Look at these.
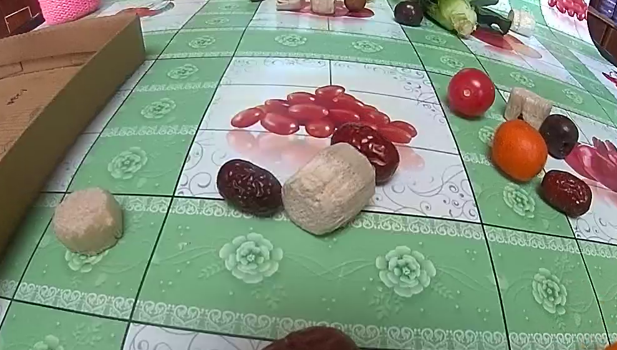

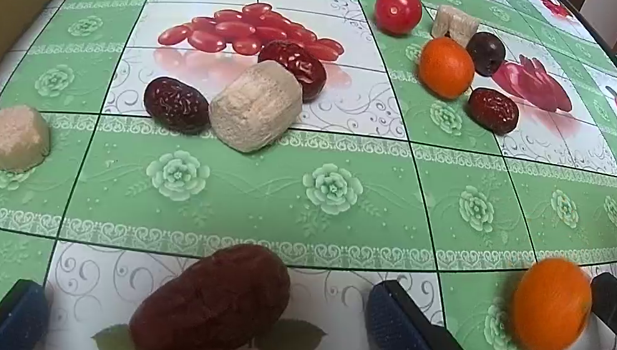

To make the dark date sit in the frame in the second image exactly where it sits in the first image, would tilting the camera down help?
no
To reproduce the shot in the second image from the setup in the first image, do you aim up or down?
down
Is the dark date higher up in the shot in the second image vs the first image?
yes
